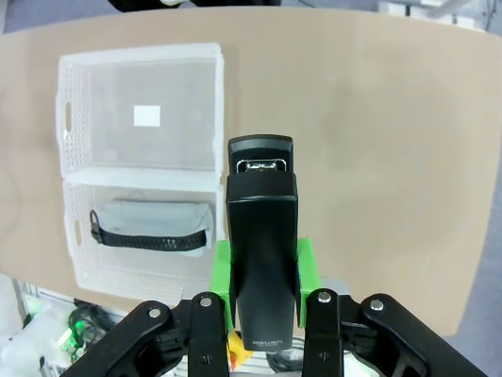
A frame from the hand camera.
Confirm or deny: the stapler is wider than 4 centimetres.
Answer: nope
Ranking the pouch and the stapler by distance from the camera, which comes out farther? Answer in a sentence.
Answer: Looking at the pouch and the stapler, the one further back is the pouch.
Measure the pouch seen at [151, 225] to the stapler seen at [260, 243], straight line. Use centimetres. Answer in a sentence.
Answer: The direct distance between the pouch and the stapler works out to 49.1 centimetres.
